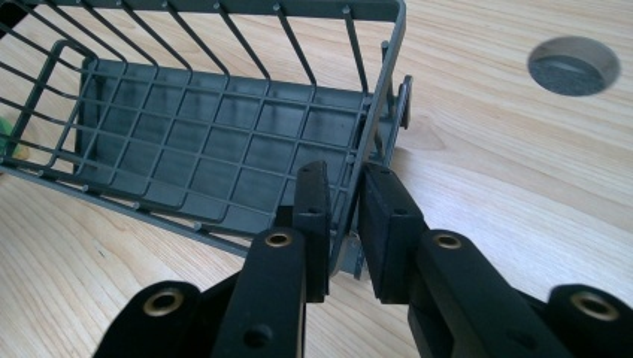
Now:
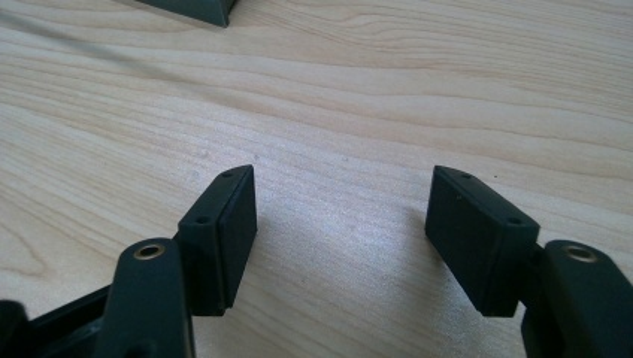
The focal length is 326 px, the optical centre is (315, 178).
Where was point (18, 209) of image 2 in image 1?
out of view
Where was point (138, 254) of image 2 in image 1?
on the gripper
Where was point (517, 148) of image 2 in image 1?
out of view
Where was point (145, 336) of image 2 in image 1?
on the gripper
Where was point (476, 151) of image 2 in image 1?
out of view
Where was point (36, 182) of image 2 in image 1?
out of view
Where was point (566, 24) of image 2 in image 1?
out of view
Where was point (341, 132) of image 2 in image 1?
out of view
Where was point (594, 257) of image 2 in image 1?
on the gripper
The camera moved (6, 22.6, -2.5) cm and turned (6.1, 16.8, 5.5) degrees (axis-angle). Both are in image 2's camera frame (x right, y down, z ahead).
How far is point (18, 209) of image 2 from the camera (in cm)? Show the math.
Same point in image 1: out of view, so can't triangulate
Depth by eye ~ 11.1 cm
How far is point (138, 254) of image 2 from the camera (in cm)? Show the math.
Same point in image 1: it moves with the camera, so can't triangulate
Depth by eye ~ 6.2 cm
